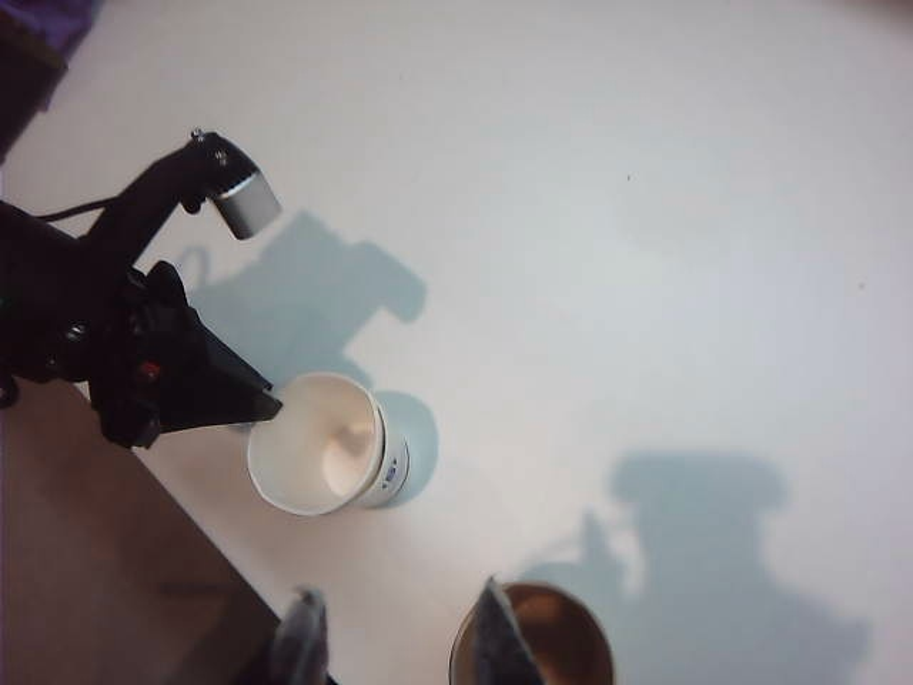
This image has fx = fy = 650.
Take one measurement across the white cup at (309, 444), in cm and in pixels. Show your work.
True size ≈ 7.9 cm
Endpoints: (247, 454), (396, 431)
Apparent size = √((396 − 247)² + (454 − 431)²) = 151 px
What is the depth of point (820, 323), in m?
0.41
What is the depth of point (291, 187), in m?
0.52
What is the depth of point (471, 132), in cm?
50.2
